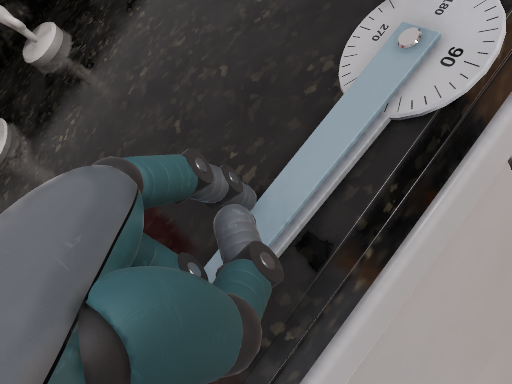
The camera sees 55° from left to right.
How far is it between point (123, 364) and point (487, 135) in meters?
0.216

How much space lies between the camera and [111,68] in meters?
0.431

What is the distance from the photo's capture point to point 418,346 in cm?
37.3

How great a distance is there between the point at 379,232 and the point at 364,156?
0.119 feet

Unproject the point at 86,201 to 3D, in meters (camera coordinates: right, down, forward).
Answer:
(-0.039, 0.002, 0.113)

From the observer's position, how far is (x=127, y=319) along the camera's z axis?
94mm

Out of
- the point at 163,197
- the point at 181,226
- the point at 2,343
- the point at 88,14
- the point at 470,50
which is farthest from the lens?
the point at 88,14

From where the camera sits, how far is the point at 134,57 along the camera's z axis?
413mm

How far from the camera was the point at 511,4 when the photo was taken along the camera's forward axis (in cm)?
21.6

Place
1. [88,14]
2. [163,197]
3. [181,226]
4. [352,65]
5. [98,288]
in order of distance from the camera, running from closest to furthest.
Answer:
1. [98,288]
2. [163,197]
3. [352,65]
4. [181,226]
5. [88,14]

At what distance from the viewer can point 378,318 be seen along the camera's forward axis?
25.2 centimetres

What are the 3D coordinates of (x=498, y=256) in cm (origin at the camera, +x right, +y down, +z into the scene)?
(19.3, 5.1, 38.9)

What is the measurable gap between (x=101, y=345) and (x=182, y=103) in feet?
0.869

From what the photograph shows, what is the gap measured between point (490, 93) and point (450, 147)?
0.105 feet

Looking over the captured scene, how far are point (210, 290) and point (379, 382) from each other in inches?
11.35

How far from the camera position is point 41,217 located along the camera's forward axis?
10.5cm

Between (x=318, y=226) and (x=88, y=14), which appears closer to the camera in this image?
(x=318, y=226)

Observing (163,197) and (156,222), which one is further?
(156,222)

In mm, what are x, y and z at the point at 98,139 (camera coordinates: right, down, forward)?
(-125, -42, 389)

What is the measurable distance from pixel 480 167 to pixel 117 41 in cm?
33.7

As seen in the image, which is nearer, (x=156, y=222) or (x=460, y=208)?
(x=460, y=208)

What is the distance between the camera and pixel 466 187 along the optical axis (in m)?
0.247

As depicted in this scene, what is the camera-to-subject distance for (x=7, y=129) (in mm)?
502
